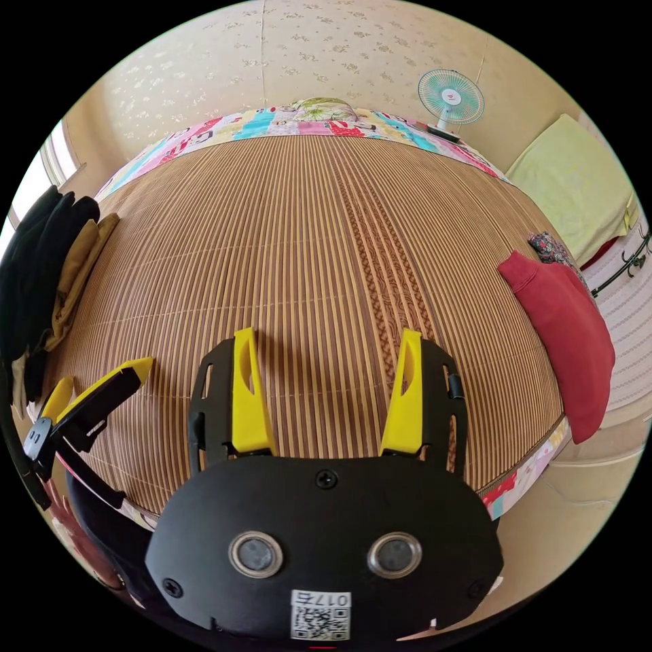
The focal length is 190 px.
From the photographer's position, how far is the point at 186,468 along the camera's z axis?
0.11 m

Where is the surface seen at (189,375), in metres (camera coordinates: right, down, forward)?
(-0.124, 0.038, 0.145)

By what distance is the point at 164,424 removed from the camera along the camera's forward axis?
0.411 feet

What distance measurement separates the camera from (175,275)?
0.596 feet

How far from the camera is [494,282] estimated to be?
0.22 m

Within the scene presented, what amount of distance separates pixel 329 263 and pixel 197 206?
0.830 feet

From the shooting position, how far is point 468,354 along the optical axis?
0.562 feet

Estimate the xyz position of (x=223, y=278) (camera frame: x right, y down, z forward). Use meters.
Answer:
(-0.112, -0.058, 0.183)

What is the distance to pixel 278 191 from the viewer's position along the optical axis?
24.7cm

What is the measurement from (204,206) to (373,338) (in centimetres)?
32.2

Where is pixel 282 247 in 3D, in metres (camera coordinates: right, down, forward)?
(-0.051, -0.097, 0.203)

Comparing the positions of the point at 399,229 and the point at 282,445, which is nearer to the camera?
the point at 282,445

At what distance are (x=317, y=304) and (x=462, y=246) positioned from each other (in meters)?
0.24

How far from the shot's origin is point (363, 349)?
166 mm

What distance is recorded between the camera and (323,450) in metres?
0.13

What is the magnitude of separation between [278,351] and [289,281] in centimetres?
7.3

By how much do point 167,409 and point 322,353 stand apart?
15.4cm

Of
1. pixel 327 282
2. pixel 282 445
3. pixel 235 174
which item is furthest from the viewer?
pixel 235 174

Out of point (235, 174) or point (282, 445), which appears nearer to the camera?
point (282, 445)

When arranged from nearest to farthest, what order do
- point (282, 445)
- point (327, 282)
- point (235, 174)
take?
point (282, 445)
point (327, 282)
point (235, 174)

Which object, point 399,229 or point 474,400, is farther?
point 399,229

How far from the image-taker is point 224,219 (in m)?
0.22

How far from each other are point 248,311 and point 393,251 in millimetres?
176
